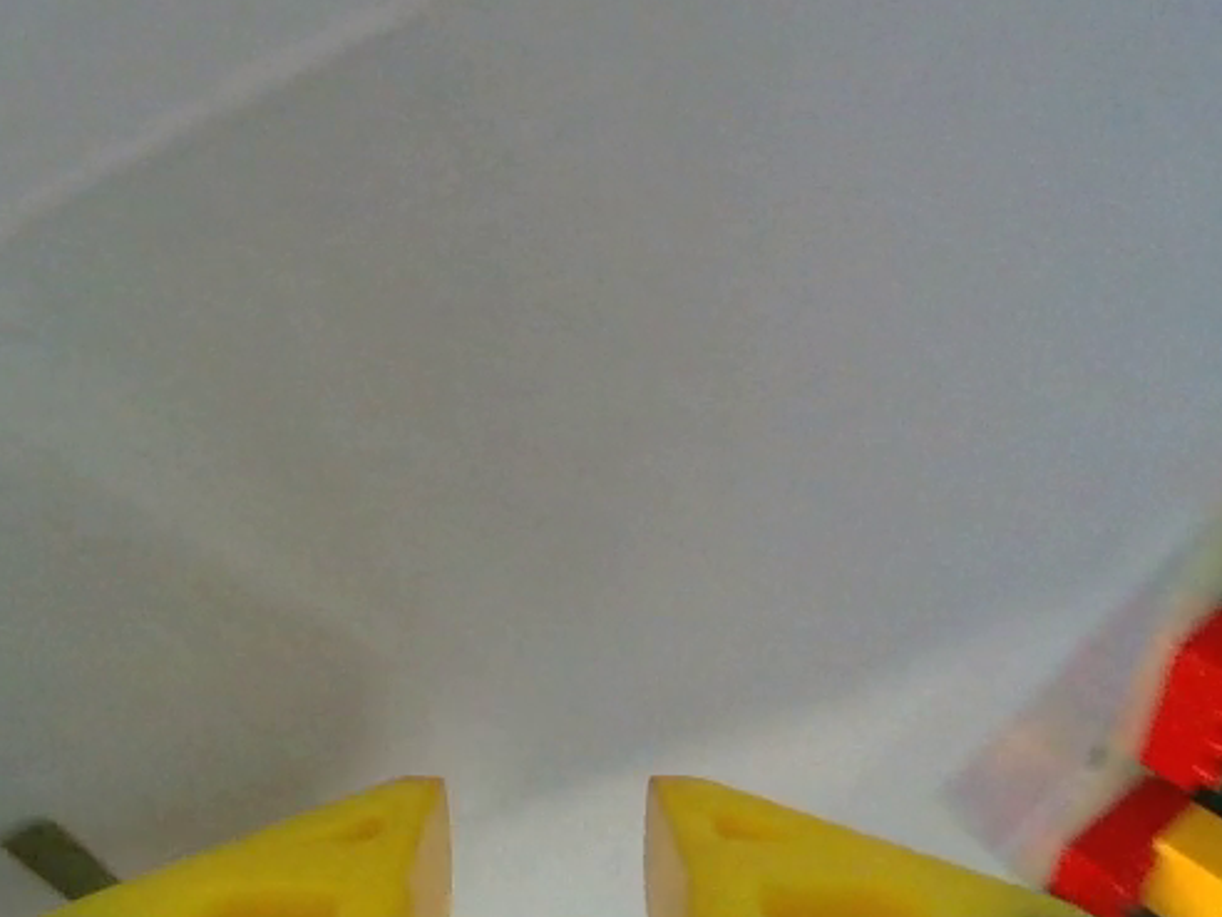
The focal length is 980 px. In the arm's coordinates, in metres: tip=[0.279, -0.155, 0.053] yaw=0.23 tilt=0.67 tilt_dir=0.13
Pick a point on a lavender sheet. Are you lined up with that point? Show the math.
Lavender sheet: pixel (1056, 746)
Spot straight below the gripper: (362, 641)
Gap right in the image ≈ 0.221 m
Gap up in the image ≈ -0.151 m
Image right, in the arm's axes = (cos(yaw), sin(yaw)) = (cos(0.23), sin(0.23)) = (0.974, 0.228)
Image up, in the arm's axes = (-sin(yaw), cos(yaw)) = (-0.228, 0.974)
Move = gap right × image right + gap up × image up = 0.221 × (0.974, 0.228) + (-0.151) × (-0.228, 0.974) = (0.250, -0.097) m
Target = tip + move = (0.279, -0.155) + (0.250, -0.097) = (0.529, -0.252) m
Distance to move = √(0.250² + (-0.097)²) = 0.268 m
Lined up (within 0.02 m)? 0.268 ≥ 0.02, so no
